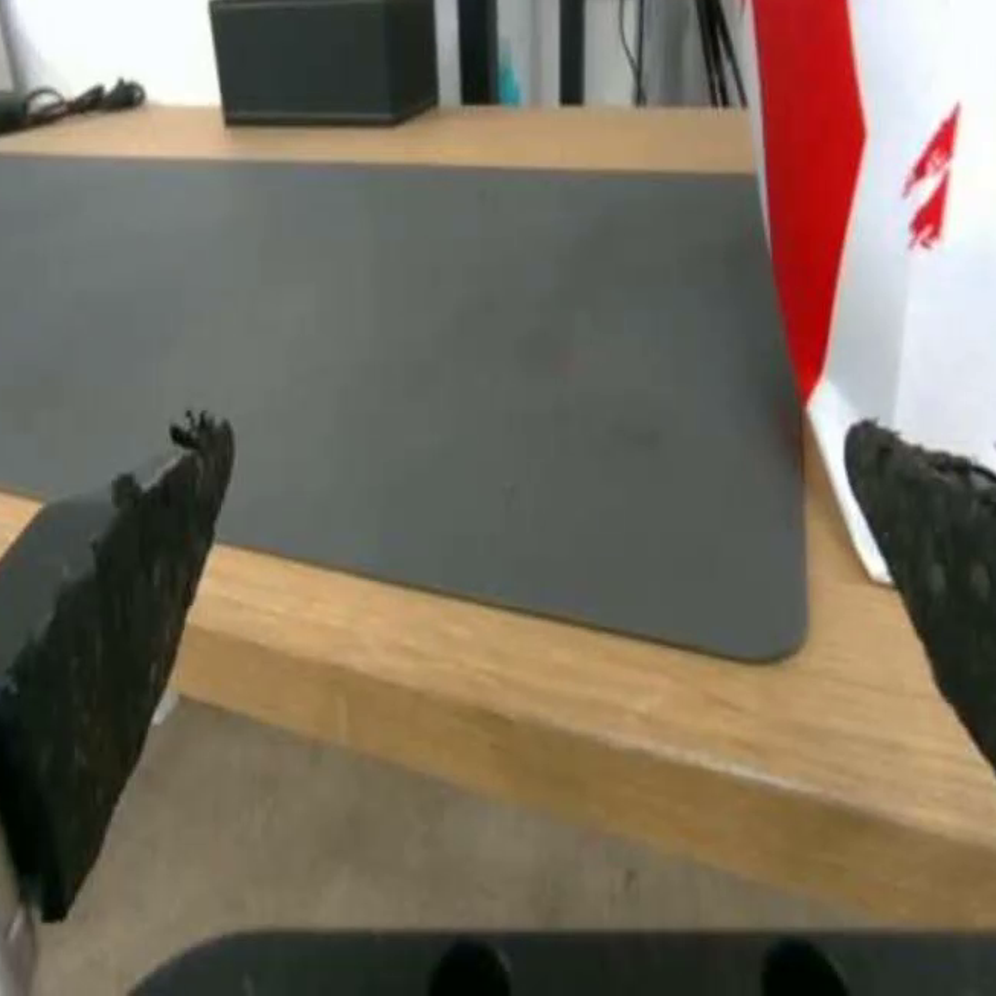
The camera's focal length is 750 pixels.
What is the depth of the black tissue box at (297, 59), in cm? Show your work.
Physical size ~ 22.9 cm
Edge pixels: (217, 65), (435, 51)
Size in pixels = sqrt((435 - 217)**2 + (65 - 51)**2) = 218 px
Distance = focal length * physical size / size in pixels = 750 * 22.9 / 218 = 78.8 cm
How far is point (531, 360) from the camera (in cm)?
30.8
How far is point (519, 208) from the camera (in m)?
0.479
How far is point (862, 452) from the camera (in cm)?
12.3
